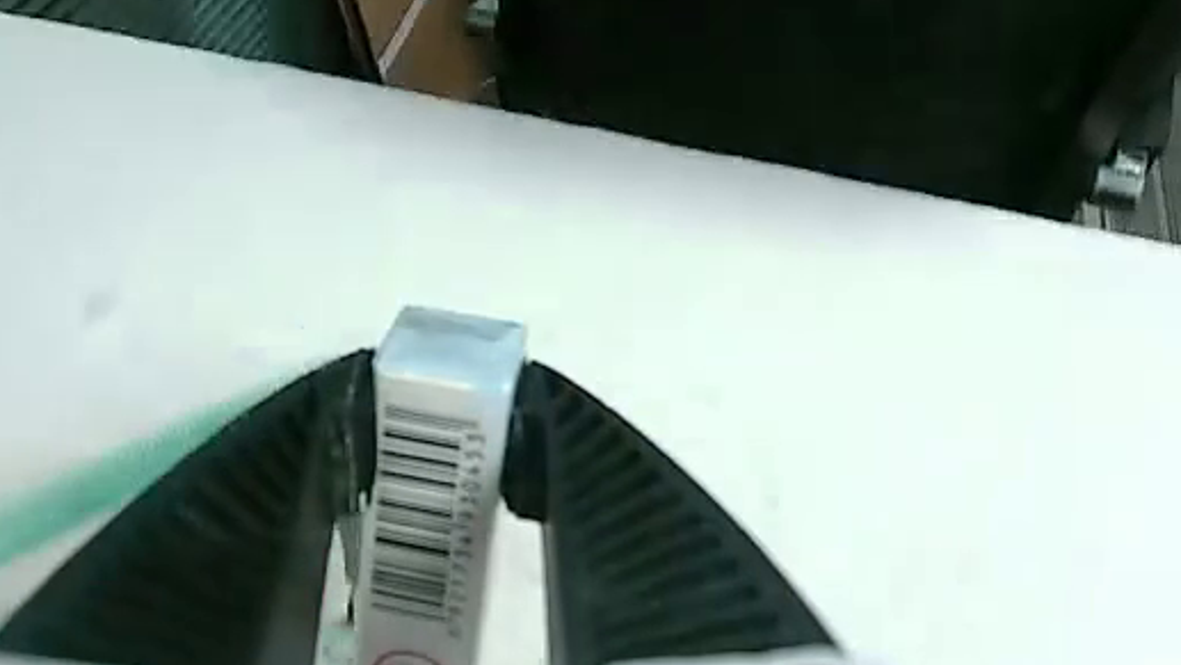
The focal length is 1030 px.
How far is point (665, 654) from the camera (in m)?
0.084
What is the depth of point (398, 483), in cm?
13.2
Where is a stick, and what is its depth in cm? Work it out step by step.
Pixel: (423, 542)
Edge pixels: (361, 534), (490, 552)
Size in the image = sqrt((490 - 361)^2 + (552 - 534)^2) = 130 px
Physical size ≈ 1.7 cm
Depth = focal length * physical size / size in the image = 1030 * 1.7 / 130 = 13.5 cm
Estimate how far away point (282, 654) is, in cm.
9.3
